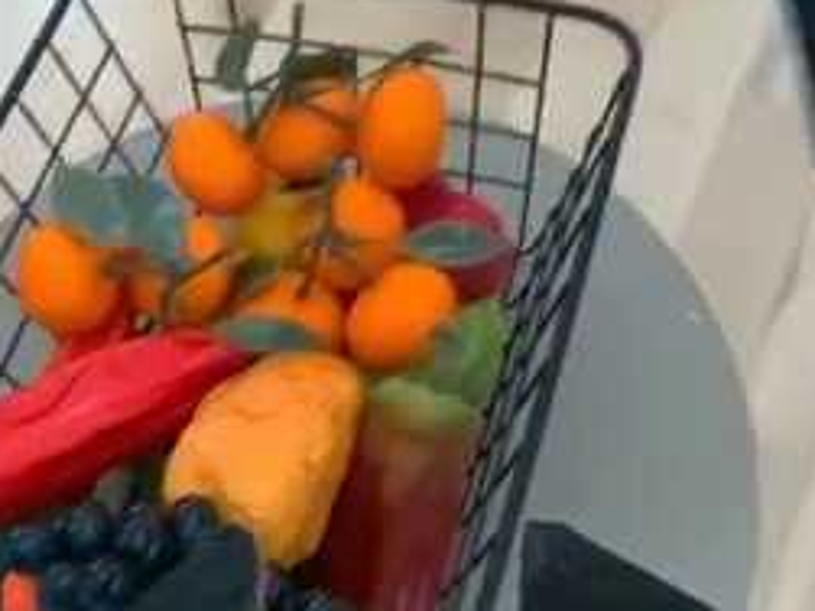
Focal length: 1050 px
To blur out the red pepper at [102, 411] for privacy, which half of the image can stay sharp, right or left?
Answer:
Right
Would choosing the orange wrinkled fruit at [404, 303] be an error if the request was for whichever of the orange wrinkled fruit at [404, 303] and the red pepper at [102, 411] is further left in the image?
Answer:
Yes
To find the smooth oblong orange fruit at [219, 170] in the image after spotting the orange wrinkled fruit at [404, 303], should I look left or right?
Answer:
Left
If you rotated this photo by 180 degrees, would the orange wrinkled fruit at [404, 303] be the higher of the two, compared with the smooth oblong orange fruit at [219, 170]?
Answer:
Yes
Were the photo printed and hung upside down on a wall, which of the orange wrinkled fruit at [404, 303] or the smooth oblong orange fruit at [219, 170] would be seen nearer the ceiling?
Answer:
The orange wrinkled fruit
